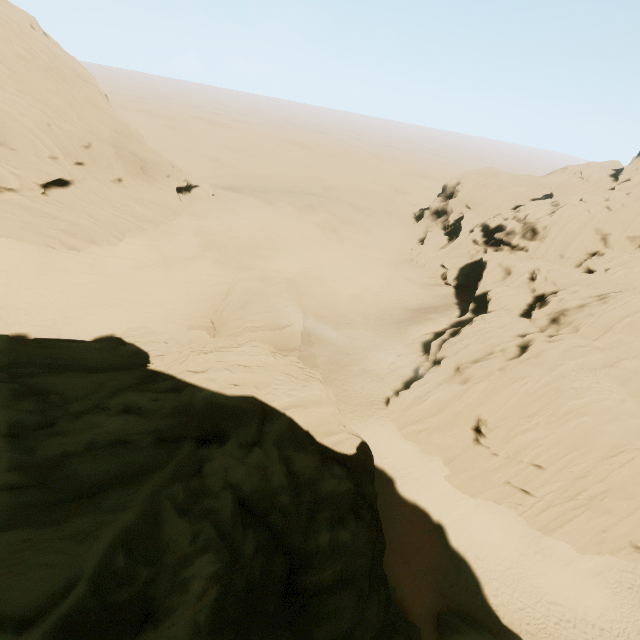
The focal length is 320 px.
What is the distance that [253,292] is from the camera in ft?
102

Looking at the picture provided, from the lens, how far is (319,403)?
16234mm

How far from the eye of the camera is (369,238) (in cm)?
5809

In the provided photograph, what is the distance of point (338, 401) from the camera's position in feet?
96.6

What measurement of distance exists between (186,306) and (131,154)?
843 inches

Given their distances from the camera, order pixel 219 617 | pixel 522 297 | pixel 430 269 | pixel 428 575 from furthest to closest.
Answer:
1. pixel 430 269
2. pixel 522 297
3. pixel 428 575
4. pixel 219 617

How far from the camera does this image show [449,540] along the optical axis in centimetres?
2366

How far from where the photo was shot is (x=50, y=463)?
11289mm

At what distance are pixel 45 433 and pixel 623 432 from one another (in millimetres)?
32988

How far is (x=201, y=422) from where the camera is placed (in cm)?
1384

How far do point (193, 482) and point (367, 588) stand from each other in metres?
8.91

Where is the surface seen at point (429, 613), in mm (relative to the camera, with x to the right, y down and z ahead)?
(6619, 17742, 19344)

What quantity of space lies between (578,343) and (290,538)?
87.3 ft

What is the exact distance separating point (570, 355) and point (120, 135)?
2057 inches

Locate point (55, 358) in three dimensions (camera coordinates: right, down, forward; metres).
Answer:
(-14.12, 2.05, 17.08)

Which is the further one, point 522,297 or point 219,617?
point 522,297

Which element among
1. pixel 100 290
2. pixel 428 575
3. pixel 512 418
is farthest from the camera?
pixel 100 290

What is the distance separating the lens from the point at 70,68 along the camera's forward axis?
3541cm

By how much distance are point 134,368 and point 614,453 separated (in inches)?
1215

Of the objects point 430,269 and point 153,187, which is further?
point 430,269

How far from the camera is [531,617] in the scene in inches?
836

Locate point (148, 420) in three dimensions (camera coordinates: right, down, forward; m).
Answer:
(-7.24, 4.24, 13.50)

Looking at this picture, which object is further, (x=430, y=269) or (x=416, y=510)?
(x=430, y=269)
